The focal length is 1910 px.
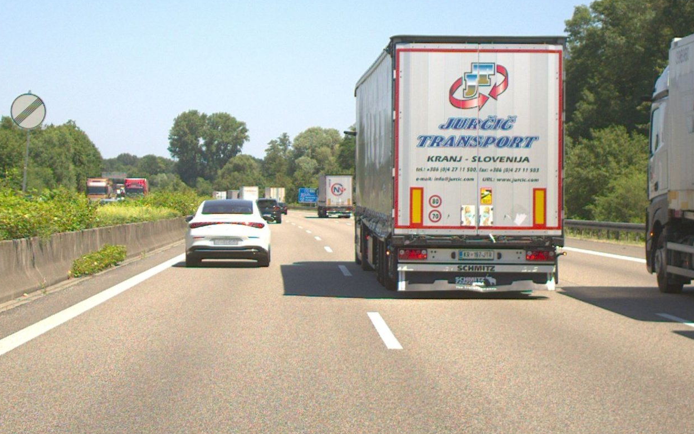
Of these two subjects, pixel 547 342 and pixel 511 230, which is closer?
pixel 547 342

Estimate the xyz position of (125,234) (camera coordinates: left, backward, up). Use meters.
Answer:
(5.08, -43.60, -0.40)

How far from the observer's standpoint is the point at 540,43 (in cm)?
2724

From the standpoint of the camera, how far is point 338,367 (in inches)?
668

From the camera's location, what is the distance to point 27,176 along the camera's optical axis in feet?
102

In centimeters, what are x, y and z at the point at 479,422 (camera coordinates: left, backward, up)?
(-89, -1293, -138)

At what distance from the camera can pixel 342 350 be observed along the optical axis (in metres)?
19.2

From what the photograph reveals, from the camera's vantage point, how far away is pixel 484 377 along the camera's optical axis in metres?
16.3

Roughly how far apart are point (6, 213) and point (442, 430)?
16315mm

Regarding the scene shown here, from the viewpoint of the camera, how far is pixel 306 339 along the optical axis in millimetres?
20541

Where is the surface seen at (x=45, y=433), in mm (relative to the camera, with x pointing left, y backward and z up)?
(1949, -12270, -1388)

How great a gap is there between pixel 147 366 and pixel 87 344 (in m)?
2.63

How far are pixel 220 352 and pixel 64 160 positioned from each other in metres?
21.5

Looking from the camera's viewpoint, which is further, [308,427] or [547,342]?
[547,342]

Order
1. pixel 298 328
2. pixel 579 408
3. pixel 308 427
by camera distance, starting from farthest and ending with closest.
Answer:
1. pixel 298 328
2. pixel 579 408
3. pixel 308 427

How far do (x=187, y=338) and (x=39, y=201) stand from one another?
35.2ft

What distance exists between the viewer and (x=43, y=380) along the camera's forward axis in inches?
620

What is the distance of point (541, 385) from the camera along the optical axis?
1567 cm

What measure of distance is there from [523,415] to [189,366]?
4.55 m

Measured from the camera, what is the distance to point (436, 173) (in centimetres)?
2731

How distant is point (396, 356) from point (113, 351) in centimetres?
279

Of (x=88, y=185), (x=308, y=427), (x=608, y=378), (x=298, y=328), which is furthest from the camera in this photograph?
(x=88, y=185)
